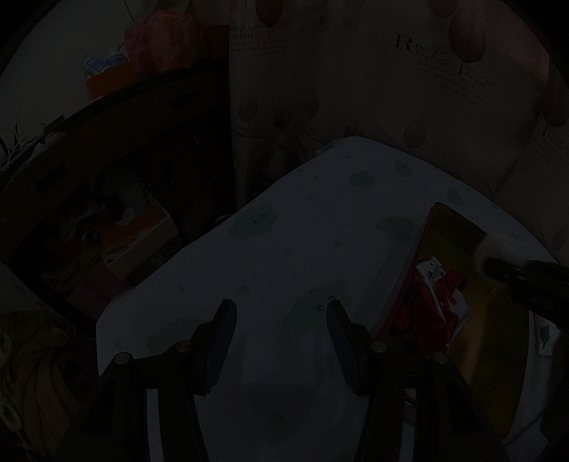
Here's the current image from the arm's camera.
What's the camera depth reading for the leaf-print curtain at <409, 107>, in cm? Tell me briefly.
Roughly 34.2 centimetres from the viewpoint.

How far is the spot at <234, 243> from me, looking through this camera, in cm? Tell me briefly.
Roughly 23.2 centimetres from the viewpoint.

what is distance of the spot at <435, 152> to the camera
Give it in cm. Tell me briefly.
About 36.8 centimetres.

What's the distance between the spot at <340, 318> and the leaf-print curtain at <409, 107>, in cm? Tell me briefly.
About 48.4 centimetres, straight-line.

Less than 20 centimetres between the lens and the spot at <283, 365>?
yep

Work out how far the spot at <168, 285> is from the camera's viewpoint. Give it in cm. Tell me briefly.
That's 19.5 centimetres.

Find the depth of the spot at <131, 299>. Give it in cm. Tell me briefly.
Close to 18.3 centimetres.

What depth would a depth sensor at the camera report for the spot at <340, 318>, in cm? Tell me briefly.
The spot at <340, 318> sits about 9.7 centimetres away.

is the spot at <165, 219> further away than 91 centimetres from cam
nope

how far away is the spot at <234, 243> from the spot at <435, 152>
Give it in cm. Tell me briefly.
I'd say 46.7 centimetres.

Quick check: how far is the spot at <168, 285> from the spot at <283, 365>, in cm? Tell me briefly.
Around 13.3 centimetres.

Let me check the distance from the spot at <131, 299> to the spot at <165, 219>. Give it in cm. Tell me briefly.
Looks like 53.8 centimetres.

